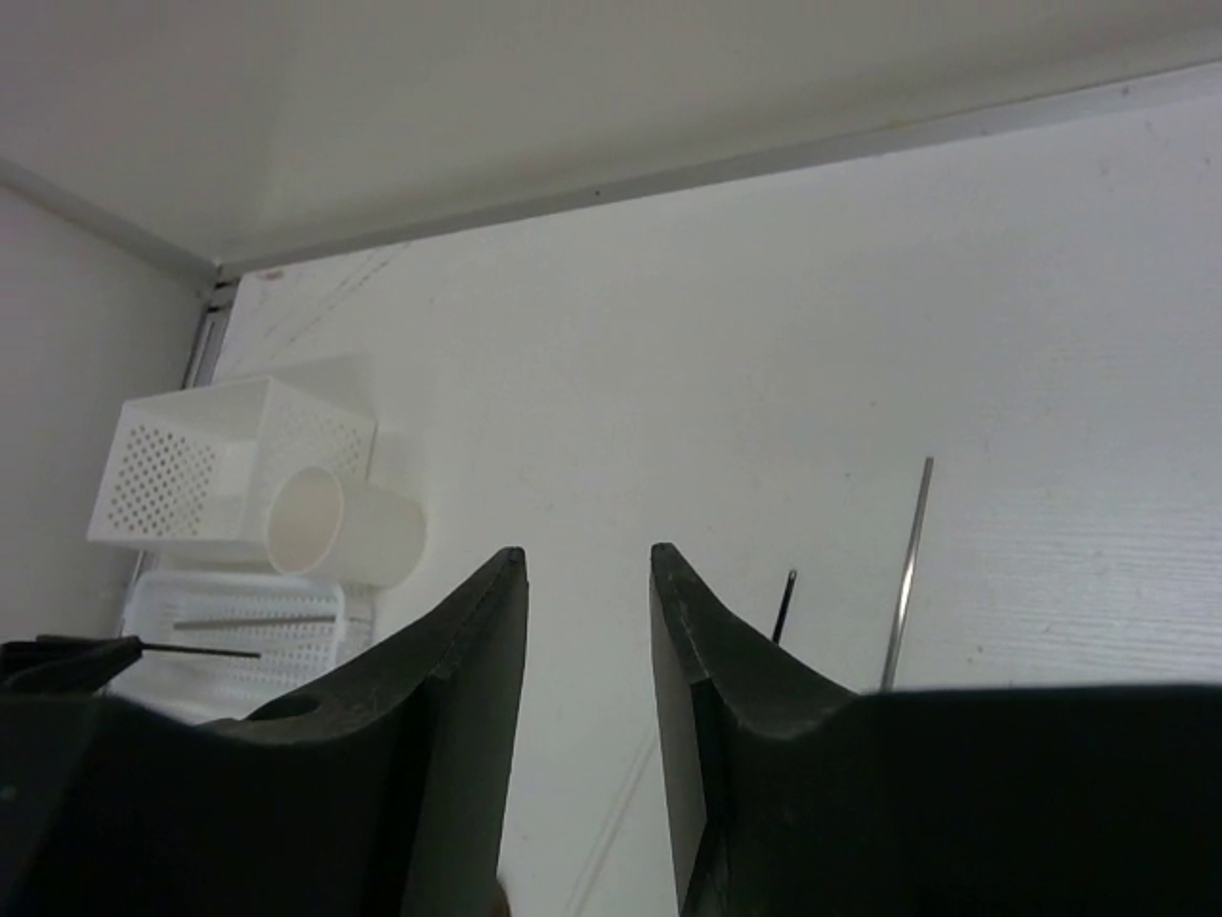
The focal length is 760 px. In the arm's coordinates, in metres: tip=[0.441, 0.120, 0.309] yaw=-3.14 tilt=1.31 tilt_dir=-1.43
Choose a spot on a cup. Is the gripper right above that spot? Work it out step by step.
Cup: at (346, 526)
Going straight down, the gripper lands at: (879, 691)
Gap right in the image ≈ -0.302 m
Gap up in the image ≈ 0.114 m
Image right, in the arm's axes = (cos(yaw), sin(yaw)) = (cos(-3.14), sin(-3.14)) = (-1.000, -0.002)
Image up, in the arm's axes = (-sin(yaw), cos(yaw)) = (0.002, -1.000)
Move = gap right × image right + gap up × image up = -0.302 × (-1.000, -0.002) + 0.114 × (0.002, -1.000) = (0.302, -0.113) m
New position = tip + move = (0.441, 0.120) + (0.302, -0.113) = (0.743, 0.007) m
Length of the move = √(0.302² + (-0.113)²) = 0.322 m
Lined up (within 0.02 m)? 0.322 ≥ 0.02, so no
